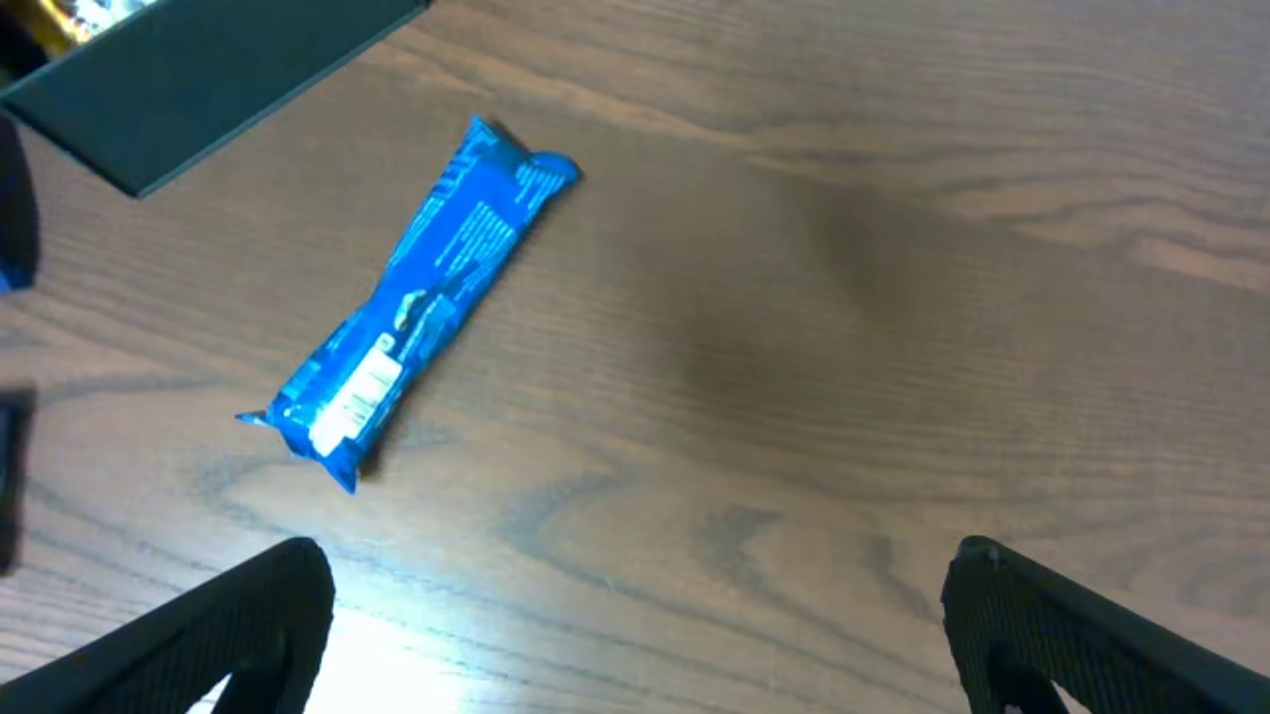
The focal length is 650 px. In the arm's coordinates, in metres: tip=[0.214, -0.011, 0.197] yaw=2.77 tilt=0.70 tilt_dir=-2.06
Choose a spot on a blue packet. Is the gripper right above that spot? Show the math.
Blue packet: pixel (332, 405)
Spot straight below the gripper: (584, 546)
Offset right in the picture ≈ -0.108 m
Offset up in the picture ≈ 0.057 m
Picture right, in the arm's axes = (cos(yaw), sin(yaw)) = (cos(2.77), sin(2.77)) = (-0.932, 0.363)
Picture up, in the arm's axes = (-sin(yaw), cos(yaw)) = (-0.363, -0.932)
Move = offset right · picture right + offset up · picture up = -0.108 · (-0.932, 0.363) + 0.057 · (-0.363, -0.932) = (0.080, -0.092) m
Goal = tip + move = (0.214, -0.011) + (0.080, -0.092) = (0.294, -0.103) m
Distance to move = √(0.080² + (-0.092)²) = 0.122 m
Lined up (within 0.02 m)? 0.122 ≥ 0.02, so no
